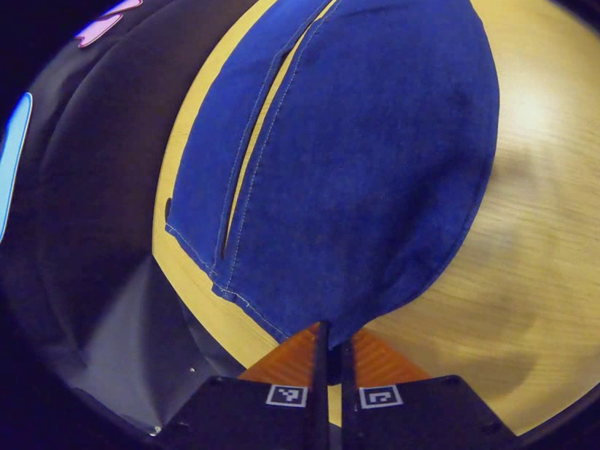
point (154, 248) camera depth: 22.1 in
distance from camera to point (245, 149): 9.1 in
closest between point (374, 154) and point (156, 264): Point (374, 154)
lens-to-point (539, 226) distance: 2.9 in
farther from viewpoint point (253, 106) vs point (164, 305): Point (164, 305)
distance point (154, 248) to point (374, 154): 25.2 in
